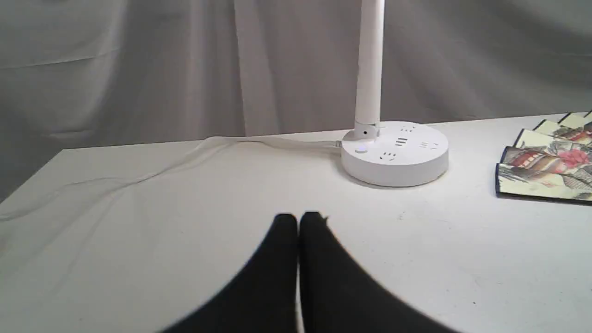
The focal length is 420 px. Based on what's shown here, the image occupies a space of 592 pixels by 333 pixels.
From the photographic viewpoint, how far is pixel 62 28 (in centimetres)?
144.3

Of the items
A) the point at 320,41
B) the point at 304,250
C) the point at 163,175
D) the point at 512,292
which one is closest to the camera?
the point at 304,250

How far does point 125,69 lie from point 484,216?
1.329 meters

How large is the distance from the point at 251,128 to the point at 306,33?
388 mm

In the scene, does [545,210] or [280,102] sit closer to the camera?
[545,210]

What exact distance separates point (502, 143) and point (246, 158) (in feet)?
1.244

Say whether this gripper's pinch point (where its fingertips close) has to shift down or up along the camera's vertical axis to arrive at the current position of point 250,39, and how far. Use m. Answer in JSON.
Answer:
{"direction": "up", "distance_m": 0.378}

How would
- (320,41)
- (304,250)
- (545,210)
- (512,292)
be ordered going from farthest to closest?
(320,41) → (545,210) → (512,292) → (304,250)

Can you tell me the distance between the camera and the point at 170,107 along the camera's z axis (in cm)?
150.3

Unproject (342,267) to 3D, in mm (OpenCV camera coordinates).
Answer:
(10, 26, 86)

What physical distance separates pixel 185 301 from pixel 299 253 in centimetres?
32.7

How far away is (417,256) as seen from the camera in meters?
0.412

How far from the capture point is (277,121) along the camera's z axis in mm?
1499

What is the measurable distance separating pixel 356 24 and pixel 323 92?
25.0 centimetres

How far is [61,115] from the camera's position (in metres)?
1.562

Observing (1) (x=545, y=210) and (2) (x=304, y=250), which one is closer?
(2) (x=304, y=250)

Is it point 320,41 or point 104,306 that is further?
point 320,41

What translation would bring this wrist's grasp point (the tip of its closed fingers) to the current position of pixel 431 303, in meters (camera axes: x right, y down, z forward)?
(0.118, 0.108, 0.236)

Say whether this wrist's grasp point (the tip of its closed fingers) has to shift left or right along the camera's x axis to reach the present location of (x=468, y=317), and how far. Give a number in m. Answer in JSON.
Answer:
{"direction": "right", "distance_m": 0.143}

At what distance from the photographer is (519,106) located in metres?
1.487

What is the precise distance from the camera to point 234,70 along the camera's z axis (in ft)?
4.749

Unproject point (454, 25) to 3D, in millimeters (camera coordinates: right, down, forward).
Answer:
(546, -391, 1403)

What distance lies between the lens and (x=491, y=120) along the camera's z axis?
2.253 ft

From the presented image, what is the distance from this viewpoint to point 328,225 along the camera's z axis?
0.468 m

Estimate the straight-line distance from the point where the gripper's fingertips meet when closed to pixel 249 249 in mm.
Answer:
337

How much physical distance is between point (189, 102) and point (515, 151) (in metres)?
1.148

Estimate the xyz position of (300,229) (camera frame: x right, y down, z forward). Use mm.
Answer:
(2, 23, 108)
